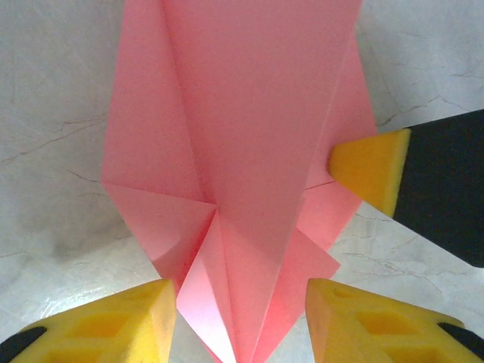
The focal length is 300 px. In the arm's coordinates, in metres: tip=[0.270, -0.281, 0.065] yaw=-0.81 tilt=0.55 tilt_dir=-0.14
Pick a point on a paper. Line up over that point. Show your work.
Paper: pixel (199, 215)
Going straight down, the gripper lands at: (205, 260)
Gap right in the image ≈ -0.002 m
Gap up in the image ≈ 0.018 m
Image right, in the arm's axes = (cos(yaw), sin(yaw)) = (cos(-0.81), sin(-0.81)) = (0.689, -0.724)
Image up, in the arm's axes = (-sin(yaw), cos(yaw)) = (0.724, 0.689)
Move = gap right × image right + gap up × image up = -0.002 × (0.689, -0.724) + 0.018 × (0.724, 0.689) = (0.012, 0.014) m
Target = tip + move = (0.270, -0.281) + (0.012, 0.014) = (0.282, -0.267) m
Distance to move = √(0.012² + 0.014²) = 0.018 m
Already lined up (within 0.02 m)? 0.018 < 0.02, so yes
